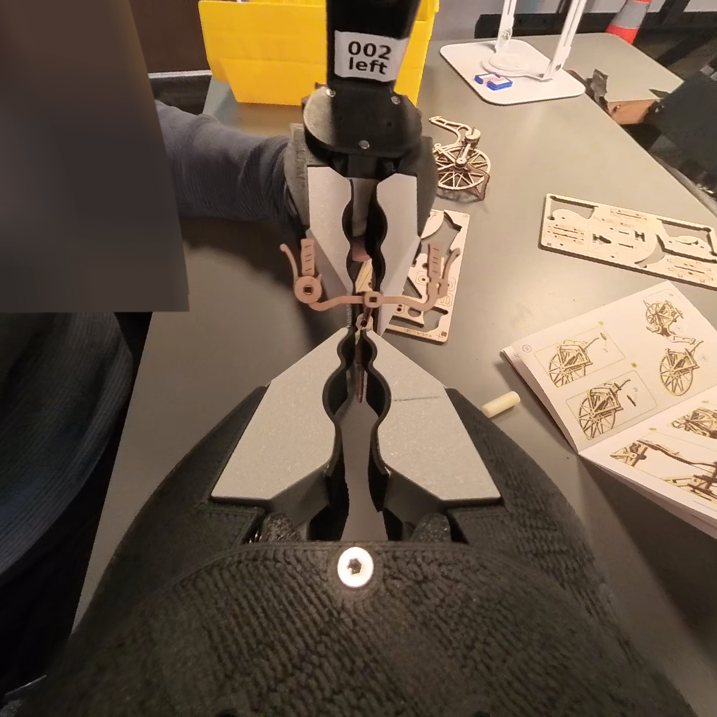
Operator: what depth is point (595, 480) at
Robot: 200 millimeters
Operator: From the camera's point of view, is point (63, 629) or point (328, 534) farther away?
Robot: Point (63, 629)
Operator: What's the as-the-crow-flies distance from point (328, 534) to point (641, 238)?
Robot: 405 millimeters
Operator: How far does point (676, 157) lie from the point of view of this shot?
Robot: 439 millimeters
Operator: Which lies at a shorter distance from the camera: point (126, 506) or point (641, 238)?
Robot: Point (126, 506)
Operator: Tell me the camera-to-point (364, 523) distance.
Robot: 187 millimeters
